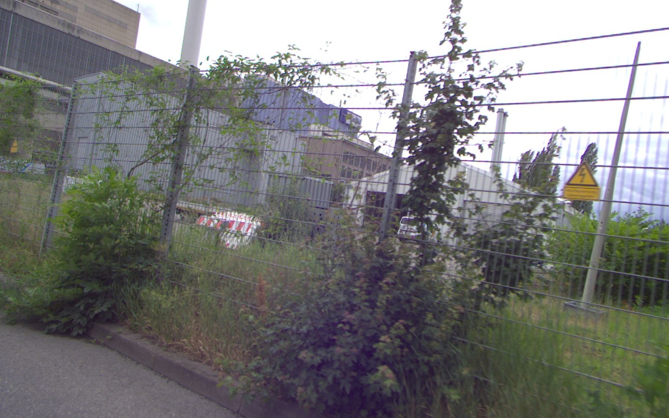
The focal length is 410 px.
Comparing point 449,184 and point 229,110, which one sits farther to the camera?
point 229,110

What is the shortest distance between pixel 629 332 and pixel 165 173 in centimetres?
702

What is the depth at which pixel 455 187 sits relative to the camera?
312 centimetres

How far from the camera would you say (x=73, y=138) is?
5738 millimetres

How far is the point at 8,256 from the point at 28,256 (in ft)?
1.06

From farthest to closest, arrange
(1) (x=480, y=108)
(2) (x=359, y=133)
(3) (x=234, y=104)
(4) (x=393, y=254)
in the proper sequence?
(3) (x=234, y=104) → (2) (x=359, y=133) → (4) (x=393, y=254) → (1) (x=480, y=108)

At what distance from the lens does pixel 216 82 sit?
3.90 m

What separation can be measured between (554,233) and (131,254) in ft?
13.3

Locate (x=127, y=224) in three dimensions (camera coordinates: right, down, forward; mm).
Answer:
(-2092, 154, 4184)

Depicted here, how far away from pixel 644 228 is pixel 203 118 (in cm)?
1226

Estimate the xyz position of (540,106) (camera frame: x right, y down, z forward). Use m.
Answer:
(1.38, -0.66, 2.75)

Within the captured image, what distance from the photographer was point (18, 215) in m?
6.40

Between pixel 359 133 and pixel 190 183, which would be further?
pixel 190 183

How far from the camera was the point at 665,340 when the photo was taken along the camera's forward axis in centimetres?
578

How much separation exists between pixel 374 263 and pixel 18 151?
6440mm

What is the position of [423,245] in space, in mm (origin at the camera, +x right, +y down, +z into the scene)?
(671, 264, 3101)

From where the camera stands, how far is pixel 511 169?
276cm

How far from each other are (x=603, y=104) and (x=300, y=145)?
2.31 m

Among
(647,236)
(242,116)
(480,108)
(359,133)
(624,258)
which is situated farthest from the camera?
(647,236)

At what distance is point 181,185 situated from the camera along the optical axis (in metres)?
4.47

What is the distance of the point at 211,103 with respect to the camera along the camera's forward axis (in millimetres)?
4290

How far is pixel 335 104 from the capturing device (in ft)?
12.0

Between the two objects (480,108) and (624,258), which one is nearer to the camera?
(480,108)
